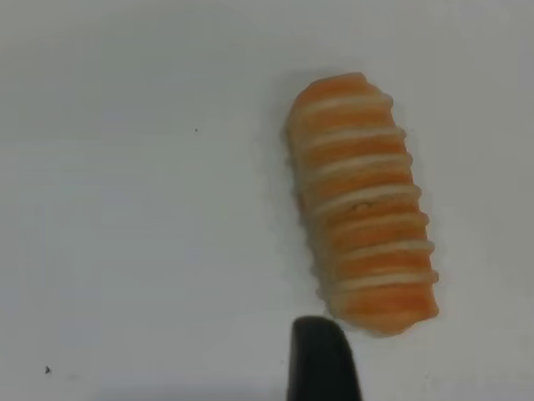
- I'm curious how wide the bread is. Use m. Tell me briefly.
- About 0.064 m.
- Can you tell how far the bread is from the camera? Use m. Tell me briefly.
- Looks like 0.421 m.
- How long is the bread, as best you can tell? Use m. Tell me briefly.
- Estimated 0.146 m.
